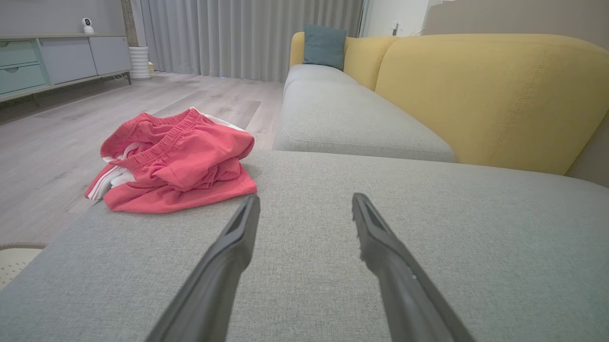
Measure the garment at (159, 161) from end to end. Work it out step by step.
Physical span ≈ 22.4 cm
Opposite edges: (103, 168), (250, 152)
Apparent span = √((250 − 103)² + (168 − 152)²) = 148 px
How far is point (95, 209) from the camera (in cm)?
30.0
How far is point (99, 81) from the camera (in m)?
2.527
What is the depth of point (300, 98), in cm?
100.3
